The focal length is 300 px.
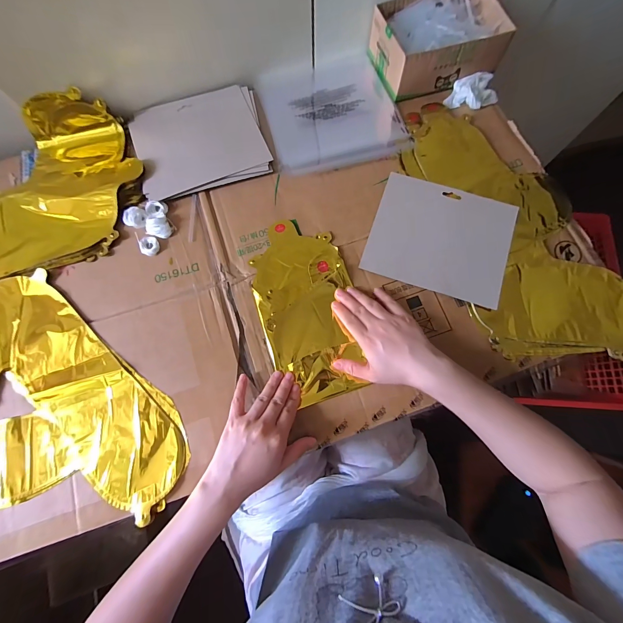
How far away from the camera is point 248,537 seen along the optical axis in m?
0.484

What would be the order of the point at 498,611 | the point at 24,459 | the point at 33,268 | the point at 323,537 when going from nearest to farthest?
1. the point at 498,611
2. the point at 323,537
3. the point at 24,459
4. the point at 33,268

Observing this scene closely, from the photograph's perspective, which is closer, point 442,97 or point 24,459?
point 24,459

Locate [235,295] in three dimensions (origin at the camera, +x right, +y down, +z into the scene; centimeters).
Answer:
(-10.7, -2.3, 42.5)

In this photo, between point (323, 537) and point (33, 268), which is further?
point (33, 268)

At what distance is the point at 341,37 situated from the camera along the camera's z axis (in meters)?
0.614

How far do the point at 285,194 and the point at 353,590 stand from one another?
18.64 inches

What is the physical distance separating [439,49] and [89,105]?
53.6cm

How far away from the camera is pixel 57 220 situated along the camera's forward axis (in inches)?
17.44

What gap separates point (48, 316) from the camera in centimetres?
41.2

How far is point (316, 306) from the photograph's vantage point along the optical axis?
417 mm

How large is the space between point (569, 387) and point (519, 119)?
1.113 metres

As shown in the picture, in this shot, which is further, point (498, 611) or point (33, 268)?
point (33, 268)

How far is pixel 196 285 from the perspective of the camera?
0.429 meters

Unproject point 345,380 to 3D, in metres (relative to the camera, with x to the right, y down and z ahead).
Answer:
(0.044, 0.090, 0.396)

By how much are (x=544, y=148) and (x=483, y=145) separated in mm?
1086

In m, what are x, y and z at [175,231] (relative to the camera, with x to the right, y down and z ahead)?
(-0.203, -0.120, 0.453)

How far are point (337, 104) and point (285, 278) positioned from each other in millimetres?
323

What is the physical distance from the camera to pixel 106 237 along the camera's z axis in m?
0.444

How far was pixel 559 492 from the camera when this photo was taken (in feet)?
1.045

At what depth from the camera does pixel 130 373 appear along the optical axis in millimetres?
396

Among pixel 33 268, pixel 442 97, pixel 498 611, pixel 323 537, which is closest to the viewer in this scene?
pixel 498 611

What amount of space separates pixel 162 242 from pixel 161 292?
0.251ft
